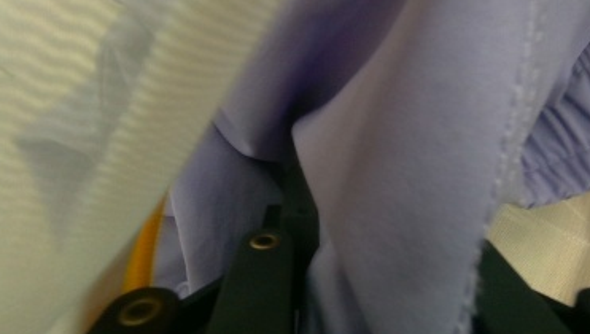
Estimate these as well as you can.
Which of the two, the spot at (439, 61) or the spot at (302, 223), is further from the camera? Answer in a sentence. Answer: The spot at (302, 223) sits farther back.
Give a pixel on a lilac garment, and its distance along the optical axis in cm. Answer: (388, 172), 6.1 cm
